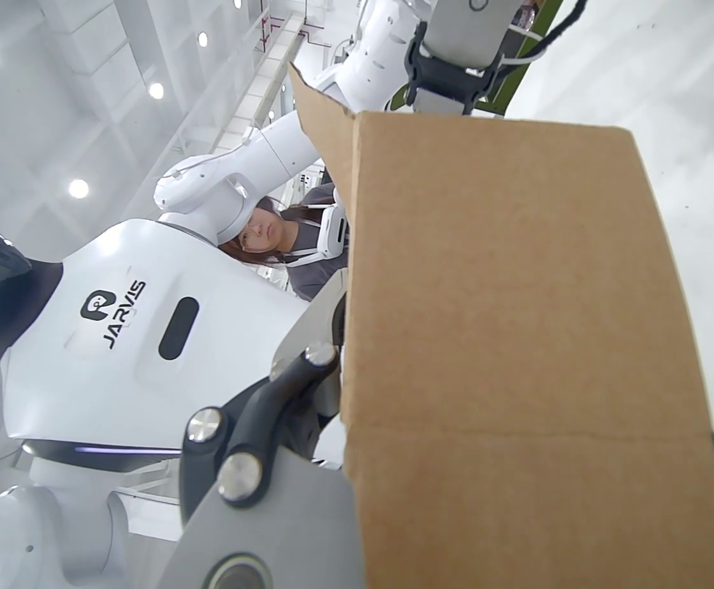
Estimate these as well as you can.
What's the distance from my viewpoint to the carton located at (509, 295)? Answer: ~6.1cm
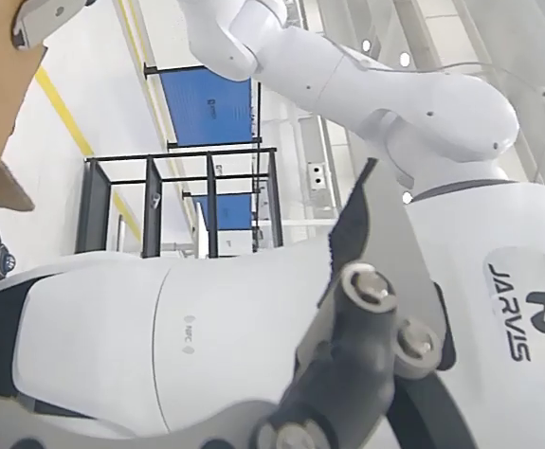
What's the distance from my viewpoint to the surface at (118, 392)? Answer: ~49.4cm
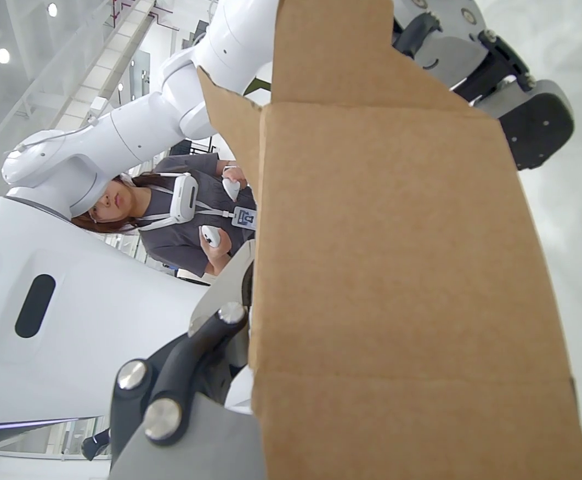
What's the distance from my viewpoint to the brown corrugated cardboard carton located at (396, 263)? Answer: ~6.5cm
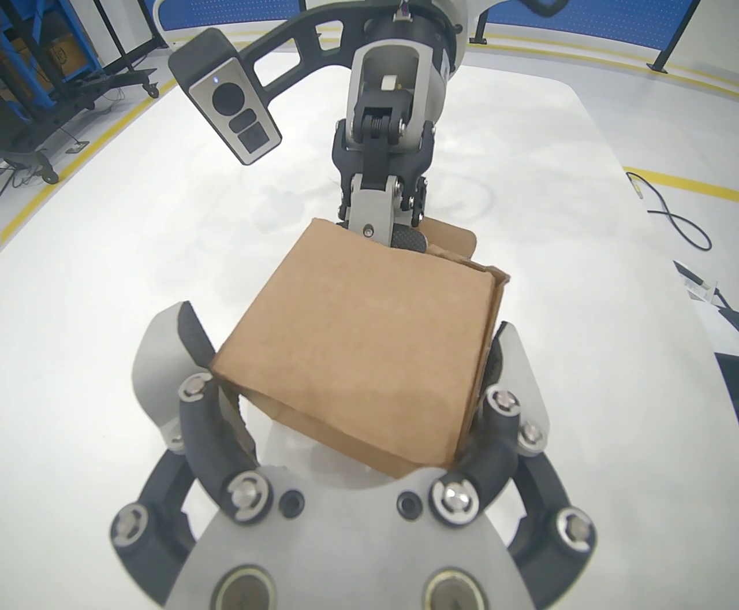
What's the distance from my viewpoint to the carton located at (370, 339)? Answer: ~9.3cm
